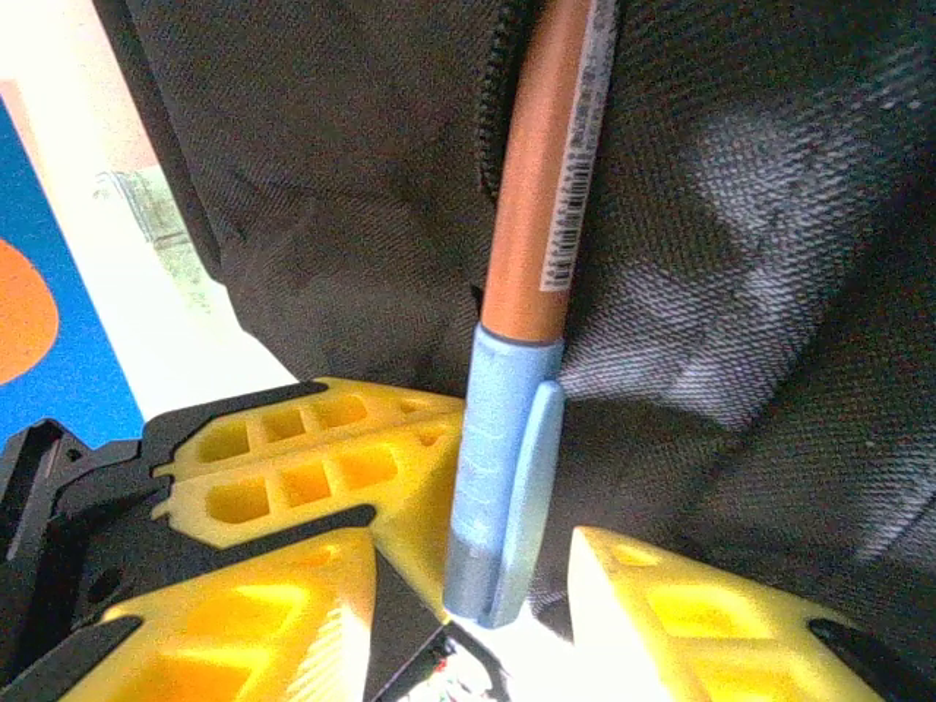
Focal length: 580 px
- fingertips to the pen: 1.8 cm
